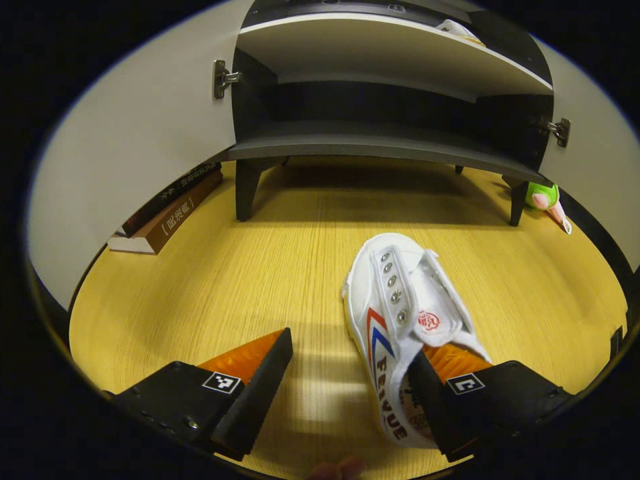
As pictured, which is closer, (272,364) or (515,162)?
(272,364)

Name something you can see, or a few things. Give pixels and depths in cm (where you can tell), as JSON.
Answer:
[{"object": "wooden floor", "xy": [247, 280], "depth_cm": 23.3}, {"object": "white canvas shoe", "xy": [397, 303]}, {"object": "shoe cabinet", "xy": [381, 143], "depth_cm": 22.2}]

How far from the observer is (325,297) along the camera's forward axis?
20.9 cm

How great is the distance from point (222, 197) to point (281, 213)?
0.163 metres

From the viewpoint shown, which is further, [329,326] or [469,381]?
[329,326]

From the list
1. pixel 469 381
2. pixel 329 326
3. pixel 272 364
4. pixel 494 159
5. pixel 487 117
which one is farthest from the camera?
pixel 487 117

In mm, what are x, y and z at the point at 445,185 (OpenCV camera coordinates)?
(276, -141, 402)

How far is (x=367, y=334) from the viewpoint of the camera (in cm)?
13.6

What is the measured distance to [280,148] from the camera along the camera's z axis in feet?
0.737

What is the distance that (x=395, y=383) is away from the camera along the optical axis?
0.094 meters

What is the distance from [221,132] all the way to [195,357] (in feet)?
0.895

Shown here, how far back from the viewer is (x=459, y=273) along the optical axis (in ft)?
0.698

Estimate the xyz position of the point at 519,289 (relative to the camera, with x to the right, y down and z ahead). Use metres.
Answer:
(0.250, 0.073, 0.175)

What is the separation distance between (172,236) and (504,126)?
692mm

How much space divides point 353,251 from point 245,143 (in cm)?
21.7

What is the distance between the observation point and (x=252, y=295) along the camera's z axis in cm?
21.5

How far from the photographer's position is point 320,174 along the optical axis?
17.88 inches

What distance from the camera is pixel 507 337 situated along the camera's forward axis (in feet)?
0.438
